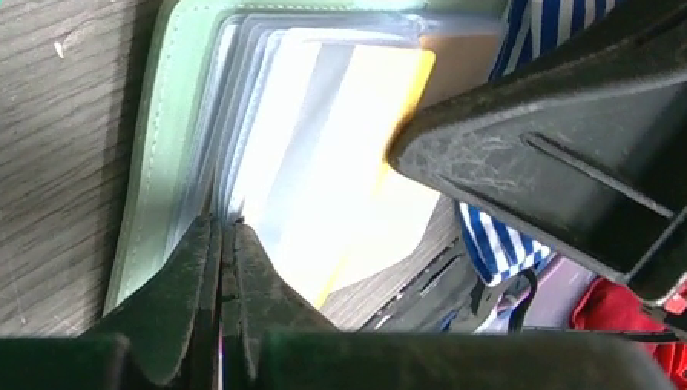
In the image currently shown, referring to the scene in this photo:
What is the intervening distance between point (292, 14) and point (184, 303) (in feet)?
0.25

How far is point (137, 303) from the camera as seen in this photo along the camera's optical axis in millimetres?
91

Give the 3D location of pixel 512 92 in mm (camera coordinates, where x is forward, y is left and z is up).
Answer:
(184, -44, 27)

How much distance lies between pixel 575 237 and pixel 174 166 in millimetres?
126

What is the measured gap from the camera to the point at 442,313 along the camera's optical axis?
0.37 m

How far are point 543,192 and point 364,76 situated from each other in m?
0.07

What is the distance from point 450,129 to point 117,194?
8.8 centimetres

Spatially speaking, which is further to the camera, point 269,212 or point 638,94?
point 638,94

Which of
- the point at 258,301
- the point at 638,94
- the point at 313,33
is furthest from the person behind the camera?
the point at 638,94

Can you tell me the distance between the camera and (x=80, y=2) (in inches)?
4.13

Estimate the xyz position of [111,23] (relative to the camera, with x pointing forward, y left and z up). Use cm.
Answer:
(11.2, 4.2, 3.1)

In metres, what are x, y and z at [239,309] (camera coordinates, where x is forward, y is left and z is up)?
(0.091, 0.014, -0.016)

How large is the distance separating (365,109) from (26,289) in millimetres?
90

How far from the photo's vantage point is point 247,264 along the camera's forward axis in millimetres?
110

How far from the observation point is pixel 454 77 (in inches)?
8.19

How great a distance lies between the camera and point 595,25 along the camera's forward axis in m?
0.20

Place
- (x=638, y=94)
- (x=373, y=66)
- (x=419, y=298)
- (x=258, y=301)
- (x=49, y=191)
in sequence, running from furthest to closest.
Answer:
(x=419, y=298), (x=638, y=94), (x=373, y=66), (x=49, y=191), (x=258, y=301)

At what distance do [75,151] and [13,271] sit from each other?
0.03m

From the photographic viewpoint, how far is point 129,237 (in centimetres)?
13.7

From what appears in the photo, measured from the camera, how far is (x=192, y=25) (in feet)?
0.40

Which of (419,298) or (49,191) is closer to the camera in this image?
(49,191)

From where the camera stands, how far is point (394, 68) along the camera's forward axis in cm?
17.2

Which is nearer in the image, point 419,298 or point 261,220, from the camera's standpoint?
point 261,220
